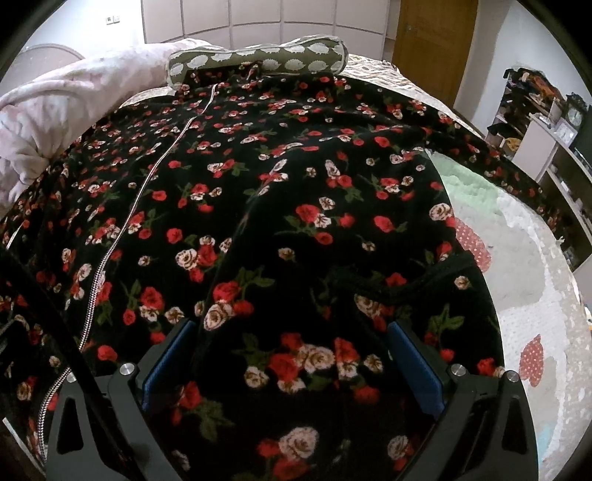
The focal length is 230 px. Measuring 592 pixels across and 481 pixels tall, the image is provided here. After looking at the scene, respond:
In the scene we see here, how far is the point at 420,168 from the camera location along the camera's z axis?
0.492ft

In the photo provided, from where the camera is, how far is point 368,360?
89mm

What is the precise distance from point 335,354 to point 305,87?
1.130ft

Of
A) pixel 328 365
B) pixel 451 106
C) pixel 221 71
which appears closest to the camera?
pixel 328 365

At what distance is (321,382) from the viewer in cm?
8.3

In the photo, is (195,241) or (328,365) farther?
(195,241)

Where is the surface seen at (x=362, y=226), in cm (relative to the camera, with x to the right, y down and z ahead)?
(4.2, -1.7, 13.4)

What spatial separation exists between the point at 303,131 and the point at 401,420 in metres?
0.240

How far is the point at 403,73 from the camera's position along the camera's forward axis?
1.707 metres

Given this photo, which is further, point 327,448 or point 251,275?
point 251,275

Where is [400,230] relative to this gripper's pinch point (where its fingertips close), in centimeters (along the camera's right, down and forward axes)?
(6.7, -5.2, 0.3)

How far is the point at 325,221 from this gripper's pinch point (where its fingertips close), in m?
0.059

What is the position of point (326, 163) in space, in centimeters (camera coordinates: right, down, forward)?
(2.5, -6.7, 15.6)

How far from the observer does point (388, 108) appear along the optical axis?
0.243 meters

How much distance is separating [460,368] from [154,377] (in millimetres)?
113

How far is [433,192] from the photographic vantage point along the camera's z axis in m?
0.131

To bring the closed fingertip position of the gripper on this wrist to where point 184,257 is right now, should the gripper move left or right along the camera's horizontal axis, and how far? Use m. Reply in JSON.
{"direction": "left", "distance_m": 0.064}

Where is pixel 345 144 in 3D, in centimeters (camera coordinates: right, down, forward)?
(4.4, -9.1, 16.9)

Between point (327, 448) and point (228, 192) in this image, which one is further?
point (228, 192)

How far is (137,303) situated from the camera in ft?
0.326

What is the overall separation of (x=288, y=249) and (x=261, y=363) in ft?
0.192

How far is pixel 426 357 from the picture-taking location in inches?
2.77

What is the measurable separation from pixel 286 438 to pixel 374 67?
1.056 m

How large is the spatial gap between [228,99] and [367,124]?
9.16 inches

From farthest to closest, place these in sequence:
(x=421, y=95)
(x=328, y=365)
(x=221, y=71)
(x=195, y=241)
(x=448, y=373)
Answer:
(x=421, y=95) → (x=221, y=71) → (x=195, y=241) → (x=328, y=365) → (x=448, y=373)

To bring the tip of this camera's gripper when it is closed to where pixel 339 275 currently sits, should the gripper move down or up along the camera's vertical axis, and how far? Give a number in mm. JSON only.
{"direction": "up", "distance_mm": 26}

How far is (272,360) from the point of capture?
0.087 meters
